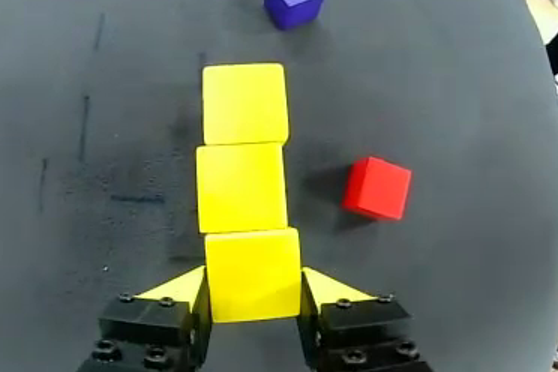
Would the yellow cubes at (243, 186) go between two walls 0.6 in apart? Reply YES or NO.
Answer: NO
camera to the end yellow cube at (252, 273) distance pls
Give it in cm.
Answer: approx. 10 cm
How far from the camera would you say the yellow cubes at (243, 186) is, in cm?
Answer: approx. 10 cm
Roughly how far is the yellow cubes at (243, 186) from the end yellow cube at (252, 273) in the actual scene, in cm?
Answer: approx. 3 cm
